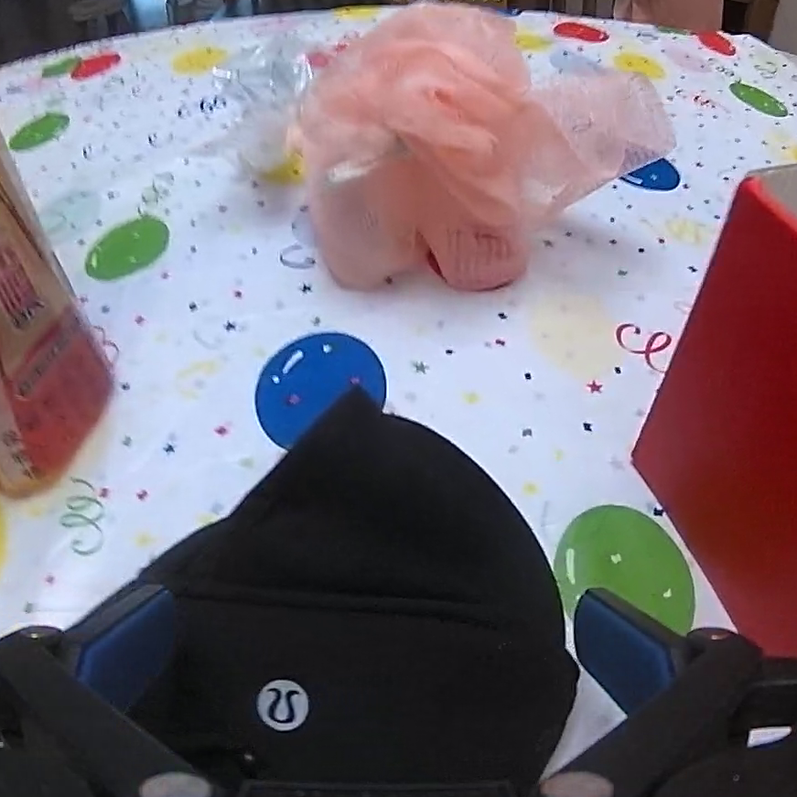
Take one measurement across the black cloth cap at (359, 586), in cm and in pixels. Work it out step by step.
Physical span ≈ 11.3 cm
Opposite edges: (141, 577), (558, 595)
Span in pixels = √((558 − 141)² + (595 − 577)²) = 417 px
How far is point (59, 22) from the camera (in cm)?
263.6
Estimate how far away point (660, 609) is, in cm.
18.0
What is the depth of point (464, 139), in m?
0.197
